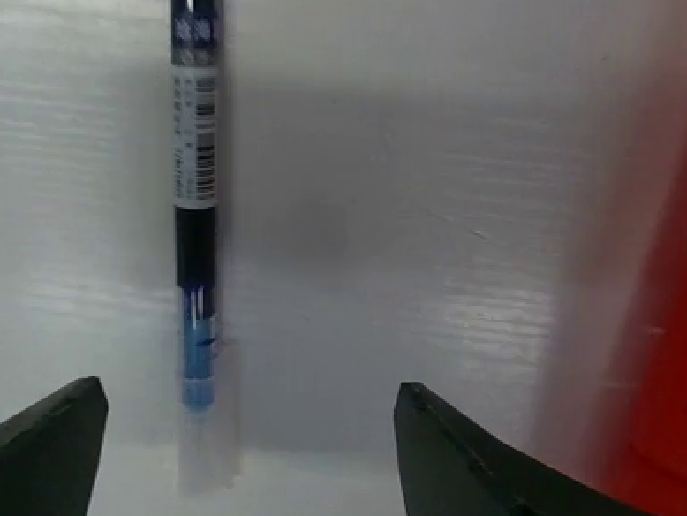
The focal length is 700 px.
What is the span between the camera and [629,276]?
0.577ft

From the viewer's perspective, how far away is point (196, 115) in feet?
0.481

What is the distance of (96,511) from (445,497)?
0.130m

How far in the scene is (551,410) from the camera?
19.0 cm

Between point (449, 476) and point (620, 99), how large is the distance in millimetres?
97

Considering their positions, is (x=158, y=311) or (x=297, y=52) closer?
(x=297, y=52)

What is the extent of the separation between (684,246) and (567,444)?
2.41 inches

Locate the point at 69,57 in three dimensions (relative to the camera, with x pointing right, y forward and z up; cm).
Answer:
(-5.8, 14.5, 4.3)

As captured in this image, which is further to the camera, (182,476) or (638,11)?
(182,476)

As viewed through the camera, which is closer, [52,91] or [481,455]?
[481,455]

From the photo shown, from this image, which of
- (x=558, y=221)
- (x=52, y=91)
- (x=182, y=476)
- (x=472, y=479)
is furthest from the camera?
(x=182, y=476)

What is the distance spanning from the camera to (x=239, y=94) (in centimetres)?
15.1

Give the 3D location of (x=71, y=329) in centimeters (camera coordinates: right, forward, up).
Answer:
(-6.9, 16.9, -1.8)

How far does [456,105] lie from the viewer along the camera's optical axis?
0.512 ft

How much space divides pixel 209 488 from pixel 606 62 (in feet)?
0.482

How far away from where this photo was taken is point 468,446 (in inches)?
4.11

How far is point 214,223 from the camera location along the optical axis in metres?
0.157

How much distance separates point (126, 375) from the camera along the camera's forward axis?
176 millimetres

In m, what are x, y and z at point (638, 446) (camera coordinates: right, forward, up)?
(0.069, 0.167, -0.044)

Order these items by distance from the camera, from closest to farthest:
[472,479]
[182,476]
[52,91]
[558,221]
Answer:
[472,479], [52,91], [558,221], [182,476]

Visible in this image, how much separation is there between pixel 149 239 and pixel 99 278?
1.7 centimetres

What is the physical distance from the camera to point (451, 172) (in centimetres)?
16.2

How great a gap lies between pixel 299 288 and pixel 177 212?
0.036 meters
